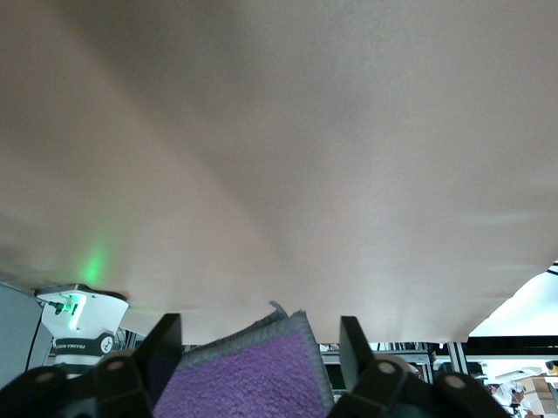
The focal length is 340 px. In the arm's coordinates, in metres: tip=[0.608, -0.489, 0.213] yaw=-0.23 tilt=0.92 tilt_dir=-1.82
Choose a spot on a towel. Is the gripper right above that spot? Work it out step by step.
Towel: pixel (253, 375)
Where the gripper would land: (271, 68)
Offset right in the image ≈ -0.001 m
Offset up in the image ≈ 0.019 m, after correcting for the viewing angle (in raw pixels, the point is below the landing spot)
Image right, in the arm's axes = (cos(yaw), sin(yaw)) = (cos(-0.23), sin(-0.23)) = (0.974, -0.228)
Image up, in the arm's axes = (-sin(yaw), cos(yaw)) = (0.228, 0.974)
Move = offset right × image right + offset up × image up = -0.001 × (0.974, -0.228) + 0.019 × (0.228, 0.974) = (0.003, 0.019) m
Goal = tip + move = (0.608, -0.489) + (0.003, 0.019) = (0.611, -0.470) m
Length of the move = √(0.003² + 0.019²) = 0.019 m
Lined up (within 0.02 m)? 0.019 < 0.02, so yes
